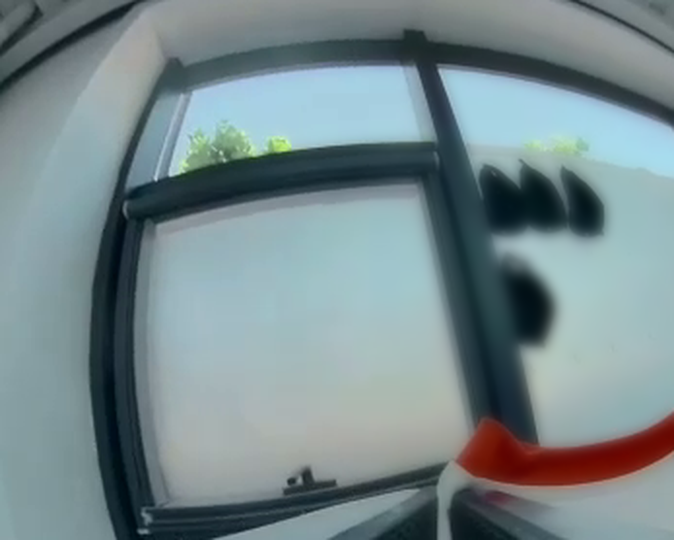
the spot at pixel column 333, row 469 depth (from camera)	53.0 cm
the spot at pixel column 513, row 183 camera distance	79.4 cm
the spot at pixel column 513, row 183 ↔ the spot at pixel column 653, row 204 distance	70.8 cm
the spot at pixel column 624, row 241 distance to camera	70.6 cm
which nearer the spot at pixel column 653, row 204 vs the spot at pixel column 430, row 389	the spot at pixel column 430, row 389
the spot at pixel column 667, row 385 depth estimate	48.8 cm
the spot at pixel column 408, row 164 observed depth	76.7 cm
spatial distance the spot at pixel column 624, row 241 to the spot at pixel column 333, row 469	114.0 cm
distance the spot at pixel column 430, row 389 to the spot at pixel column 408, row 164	57.2 cm
